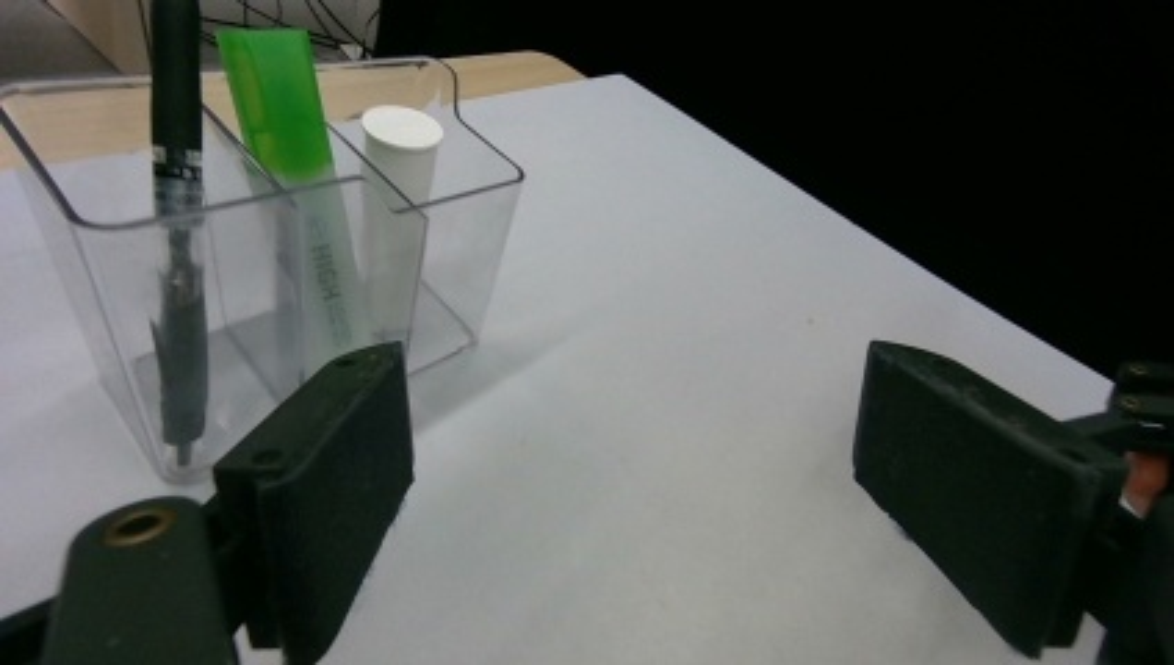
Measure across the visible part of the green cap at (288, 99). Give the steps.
True size ~ 2.4 cm
Edge pixels: (235, 112), (318, 92)
Apparent size = sqrt((318 - 235)**2 + (112 - 92)**2) = 85 px
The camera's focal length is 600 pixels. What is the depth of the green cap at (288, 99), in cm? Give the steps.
Depth = focal length * true size / apparent size = 600 * 2.4 / 85 = 16.9 cm
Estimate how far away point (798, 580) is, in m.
0.231
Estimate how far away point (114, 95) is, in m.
0.160
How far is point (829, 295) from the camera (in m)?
0.387
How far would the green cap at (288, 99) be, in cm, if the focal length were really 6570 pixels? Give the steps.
Depth = focal length * true size / apparent size = 6570 * 2.4 / 85 = 185.5 cm
